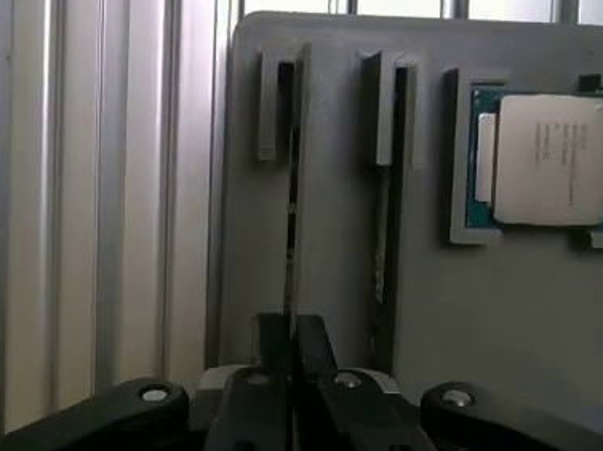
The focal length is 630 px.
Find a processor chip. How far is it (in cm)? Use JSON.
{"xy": [552, 149], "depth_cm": 20.2}
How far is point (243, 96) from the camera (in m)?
0.217
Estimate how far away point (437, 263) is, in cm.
21.6
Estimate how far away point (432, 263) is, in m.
0.216
